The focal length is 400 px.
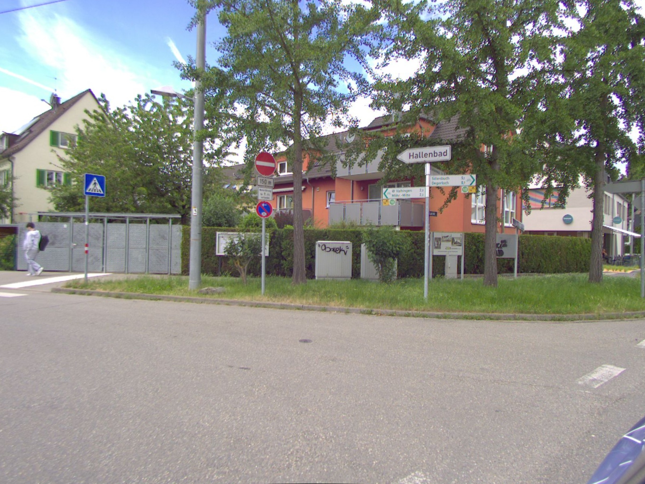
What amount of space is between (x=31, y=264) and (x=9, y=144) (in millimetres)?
23087

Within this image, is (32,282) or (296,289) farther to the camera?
(32,282)

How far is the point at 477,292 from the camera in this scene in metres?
9.48

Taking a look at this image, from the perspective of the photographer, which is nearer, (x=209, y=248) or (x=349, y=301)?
(x=349, y=301)

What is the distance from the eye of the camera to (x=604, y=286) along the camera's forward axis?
11662 millimetres

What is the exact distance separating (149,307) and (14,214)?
2492 centimetres

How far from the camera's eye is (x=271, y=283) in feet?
35.7

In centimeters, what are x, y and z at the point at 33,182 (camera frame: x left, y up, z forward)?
(2006, 394, 2738)

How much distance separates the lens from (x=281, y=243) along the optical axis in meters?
15.4

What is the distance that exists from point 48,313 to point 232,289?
3.94 meters

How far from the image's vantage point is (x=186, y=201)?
20.8 m

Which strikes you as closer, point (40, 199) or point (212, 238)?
point (212, 238)

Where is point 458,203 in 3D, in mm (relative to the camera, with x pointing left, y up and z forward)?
(-6832, 1843, 20158)

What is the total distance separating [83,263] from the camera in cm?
1512

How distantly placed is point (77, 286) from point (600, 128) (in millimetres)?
15519

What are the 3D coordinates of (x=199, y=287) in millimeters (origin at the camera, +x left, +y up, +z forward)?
(3309, -1182, 10715)

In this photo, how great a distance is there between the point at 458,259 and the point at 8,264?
708 inches

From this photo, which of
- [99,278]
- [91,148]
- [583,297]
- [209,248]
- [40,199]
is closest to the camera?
[583,297]

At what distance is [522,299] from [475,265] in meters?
9.02

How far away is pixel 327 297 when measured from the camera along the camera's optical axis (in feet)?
30.1

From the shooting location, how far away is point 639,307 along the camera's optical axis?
940 cm

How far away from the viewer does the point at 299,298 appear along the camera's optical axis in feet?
30.5

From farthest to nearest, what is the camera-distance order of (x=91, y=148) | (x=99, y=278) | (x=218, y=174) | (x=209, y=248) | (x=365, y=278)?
1. (x=218, y=174)
2. (x=91, y=148)
3. (x=209, y=248)
4. (x=99, y=278)
5. (x=365, y=278)
